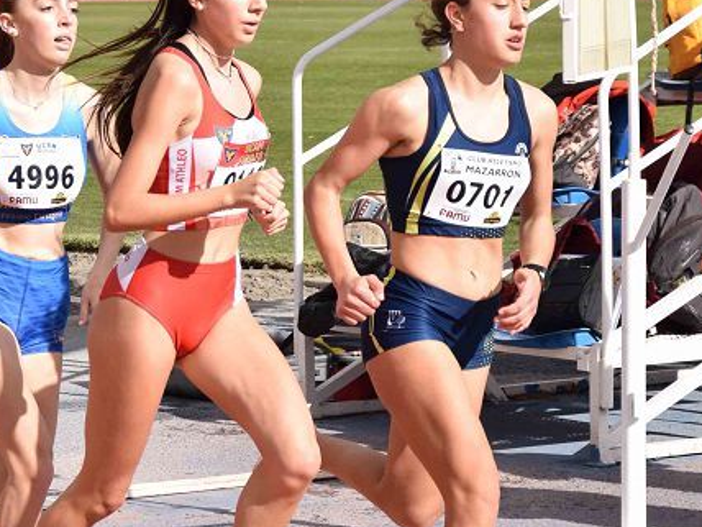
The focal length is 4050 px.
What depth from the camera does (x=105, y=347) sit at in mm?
9979

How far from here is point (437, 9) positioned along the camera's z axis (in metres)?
10.4

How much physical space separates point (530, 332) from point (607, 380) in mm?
1096

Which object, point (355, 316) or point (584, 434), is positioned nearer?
point (355, 316)

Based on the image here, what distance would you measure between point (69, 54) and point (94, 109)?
752mm

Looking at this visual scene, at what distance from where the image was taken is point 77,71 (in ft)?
178

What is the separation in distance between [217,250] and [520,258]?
34.6 inches

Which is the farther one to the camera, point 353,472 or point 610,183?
point 610,183

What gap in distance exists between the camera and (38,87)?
36.0 ft

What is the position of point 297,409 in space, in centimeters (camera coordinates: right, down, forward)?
(-13, 37, 1016)

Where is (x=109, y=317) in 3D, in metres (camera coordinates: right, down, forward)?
(-0.60, 0.13, 10.03)

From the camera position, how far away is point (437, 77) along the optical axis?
1030 centimetres

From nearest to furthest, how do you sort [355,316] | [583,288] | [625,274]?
[355,316] < [625,274] < [583,288]

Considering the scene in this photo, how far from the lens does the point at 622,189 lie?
604 inches

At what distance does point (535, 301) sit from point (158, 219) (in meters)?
1.19

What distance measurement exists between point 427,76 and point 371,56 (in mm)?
61580

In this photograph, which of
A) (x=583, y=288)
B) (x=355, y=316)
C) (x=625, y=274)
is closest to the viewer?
(x=355, y=316)

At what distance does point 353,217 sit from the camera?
18215 millimetres

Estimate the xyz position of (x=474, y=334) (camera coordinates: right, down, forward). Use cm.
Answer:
(31, 18, 1025)

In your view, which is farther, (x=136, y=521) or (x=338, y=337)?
(x=338, y=337)

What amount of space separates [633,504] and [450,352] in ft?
11.4

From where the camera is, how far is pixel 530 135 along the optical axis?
34.0 ft

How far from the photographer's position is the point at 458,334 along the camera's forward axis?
10.2 m
